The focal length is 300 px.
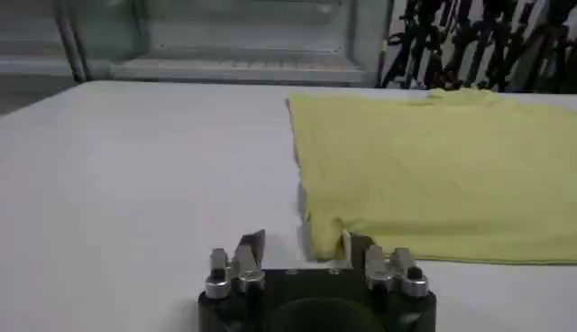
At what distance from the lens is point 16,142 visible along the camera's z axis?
311mm

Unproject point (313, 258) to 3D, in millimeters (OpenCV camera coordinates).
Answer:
(16, 59, 200)

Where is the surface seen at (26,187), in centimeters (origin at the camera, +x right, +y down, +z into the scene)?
(-22.3, 1.5, 25.0)

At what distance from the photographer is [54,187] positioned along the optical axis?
25.2 centimetres

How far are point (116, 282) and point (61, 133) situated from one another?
244 mm

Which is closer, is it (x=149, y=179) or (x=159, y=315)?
(x=159, y=315)

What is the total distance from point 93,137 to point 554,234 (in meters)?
0.441

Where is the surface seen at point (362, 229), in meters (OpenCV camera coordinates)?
(0.055, 0.044, 0.222)

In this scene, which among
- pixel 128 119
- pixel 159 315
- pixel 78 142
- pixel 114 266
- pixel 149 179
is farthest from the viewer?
pixel 128 119

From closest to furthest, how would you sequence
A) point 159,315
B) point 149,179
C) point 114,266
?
point 159,315 → point 114,266 → point 149,179

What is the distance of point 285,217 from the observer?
233mm

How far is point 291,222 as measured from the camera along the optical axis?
229 millimetres

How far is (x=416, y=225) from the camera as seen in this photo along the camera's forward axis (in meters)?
0.225

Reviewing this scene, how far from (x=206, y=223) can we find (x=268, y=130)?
16.9 centimetres

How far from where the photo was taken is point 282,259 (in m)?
0.198

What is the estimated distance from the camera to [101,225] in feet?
0.710

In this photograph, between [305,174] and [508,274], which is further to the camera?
[305,174]

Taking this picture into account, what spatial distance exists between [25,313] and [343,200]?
0.697 feet

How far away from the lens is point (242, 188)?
0.263 meters

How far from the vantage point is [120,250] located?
0.198 metres

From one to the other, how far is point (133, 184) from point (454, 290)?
258 millimetres

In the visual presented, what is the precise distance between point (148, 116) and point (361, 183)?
0.283 m

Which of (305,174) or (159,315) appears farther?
(305,174)
